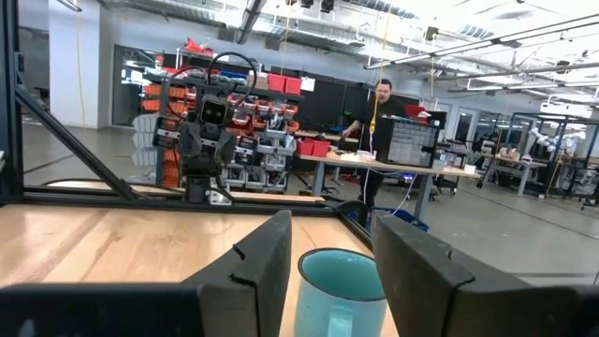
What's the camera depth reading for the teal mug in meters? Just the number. 0.291
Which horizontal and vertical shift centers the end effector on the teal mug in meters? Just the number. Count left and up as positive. (-0.029, -0.166)
